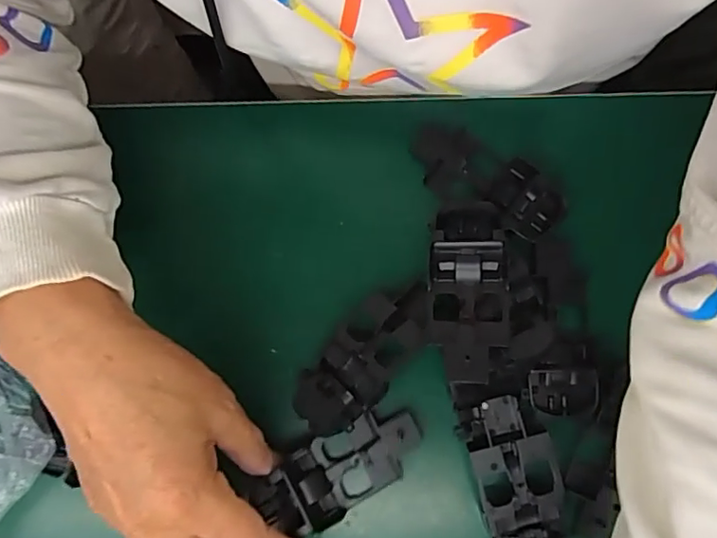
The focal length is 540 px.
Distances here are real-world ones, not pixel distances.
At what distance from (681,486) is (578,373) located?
11.1 centimetres

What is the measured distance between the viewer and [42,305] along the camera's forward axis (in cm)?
23.2

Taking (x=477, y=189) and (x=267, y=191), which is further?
(x=267, y=191)

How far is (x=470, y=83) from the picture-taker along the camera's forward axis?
0.893 ft

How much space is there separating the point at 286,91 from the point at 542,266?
0.26m

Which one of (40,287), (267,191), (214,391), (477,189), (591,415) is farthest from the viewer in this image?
(267,191)

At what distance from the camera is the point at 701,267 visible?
0.21 m

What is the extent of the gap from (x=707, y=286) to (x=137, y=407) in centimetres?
23.3

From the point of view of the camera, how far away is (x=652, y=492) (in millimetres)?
204

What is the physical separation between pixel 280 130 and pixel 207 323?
0.477ft

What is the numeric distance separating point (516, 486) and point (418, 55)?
0.22 meters

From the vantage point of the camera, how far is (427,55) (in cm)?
25.7

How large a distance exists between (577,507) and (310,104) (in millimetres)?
310

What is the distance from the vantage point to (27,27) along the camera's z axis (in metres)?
0.28

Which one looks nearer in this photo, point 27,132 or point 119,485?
point 119,485

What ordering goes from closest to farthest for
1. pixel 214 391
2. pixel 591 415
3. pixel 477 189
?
pixel 214 391 < pixel 591 415 < pixel 477 189

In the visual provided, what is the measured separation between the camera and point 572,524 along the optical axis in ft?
0.97

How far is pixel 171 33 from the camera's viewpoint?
38.36 inches

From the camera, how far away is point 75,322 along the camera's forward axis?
9.14 inches

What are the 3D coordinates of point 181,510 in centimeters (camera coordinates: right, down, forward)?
(-7.4, 10.1, 22.8)

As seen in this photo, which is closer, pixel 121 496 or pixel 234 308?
pixel 121 496

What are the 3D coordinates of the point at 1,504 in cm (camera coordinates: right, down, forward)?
(-19.4, 12.8, 30.1)

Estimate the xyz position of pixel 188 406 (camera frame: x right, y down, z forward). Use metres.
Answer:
(-0.075, 0.061, 0.242)
